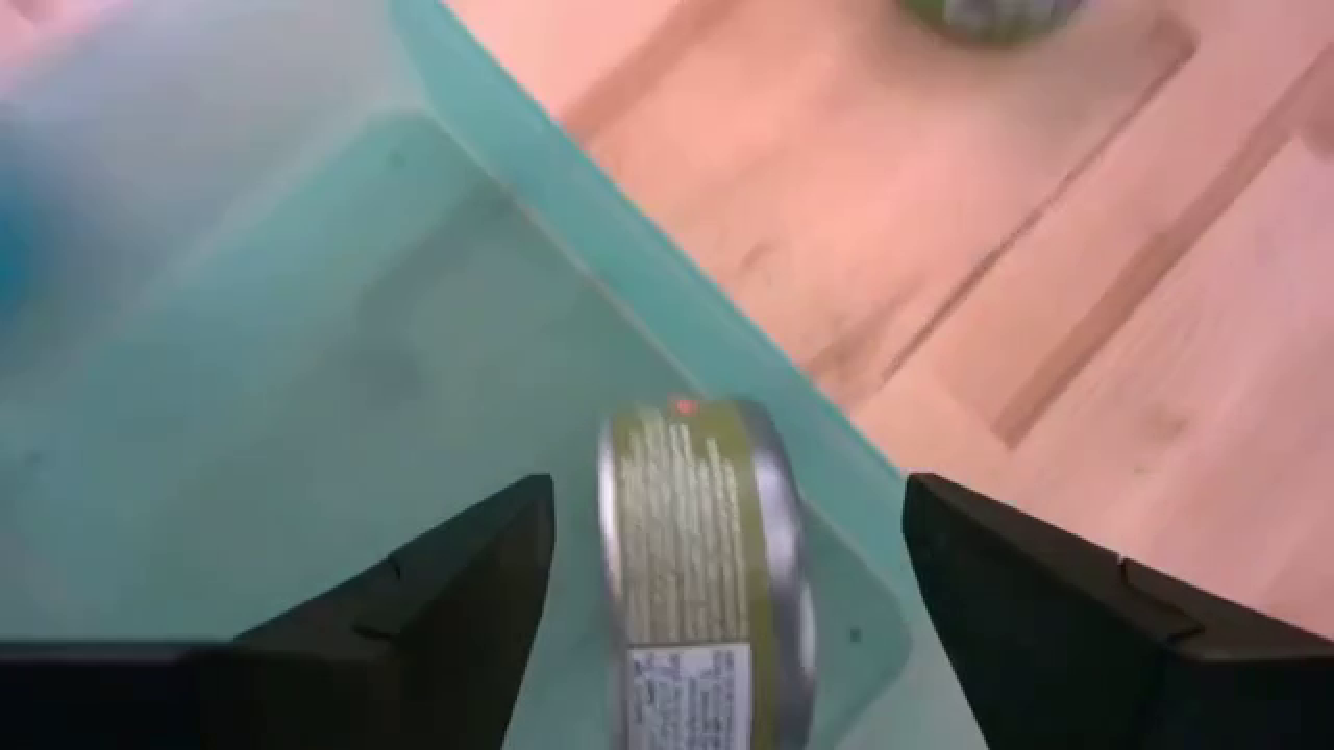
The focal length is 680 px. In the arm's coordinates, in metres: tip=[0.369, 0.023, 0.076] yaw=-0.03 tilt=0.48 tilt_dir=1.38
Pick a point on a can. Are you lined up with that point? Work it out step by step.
Can: at (699, 563)
Going straight down, the gripper lands at: (724, 496)
Error right in the image ≈ -0.005 m
Error up in the image ≈ -0.011 m
Image right, in the arm's axes = (cos(yaw), sin(yaw)) = (cos(-0.03), sin(-0.03)) = (1.000, -0.030)
Image up, in the arm's axes = (-sin(yaw), cos(yaw)) = (0.030, 1.000)
Move = error right · image right + error up · image up = -0.005 · (1.000, -0.030) + (-0.011) · (0.030, 1.000) = (-0.005, -0.011) m
New position = tip + move = (0.369, 0.023) + (-0.005, -0.011) = (0.364, 0.012) m
Length of the move = √((-0.005)² + (-0.011)²) = 0.012 m
Lined up (within 0.02 m)? 0.012 < 0.02, so yes
